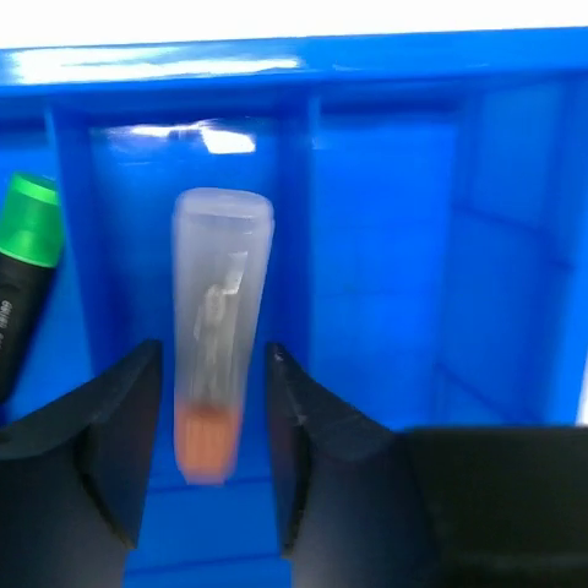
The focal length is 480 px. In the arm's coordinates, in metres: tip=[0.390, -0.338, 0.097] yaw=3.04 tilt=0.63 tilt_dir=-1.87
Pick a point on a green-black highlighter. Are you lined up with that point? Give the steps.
Green-black highlighter: at (17, 288)
Where the gripper would land if lowered vertically: (208, 342)
Error right in the image ≈ -0.075 m
Error up in the image ≈ 0.006 m
Image right, in the arm's axes = (cos(yaw), sin(yaw)) = (cos(3.04), sin(3.04)) = (-0.995, 0.101)
Image up, in the arm's axes = (-sin(yaw), cos(yaw)) = (-0.101, -0.995)
Move = error right * image right + error up * image up = -0.075 * (-0.995, 0.101) + 0.006 * (-0.101, -0.995) = (0.074, -0.014) m
Target = tip + move = (0.390, -0.338) + (0.074, -0.014) = (0.464, -0.352) m
Length of the move = sqrt(0.074^2 + (-0.014)^2) = 0.075 m
Lined up (within 0.02 m)? 0.075 >= 0.02, so no
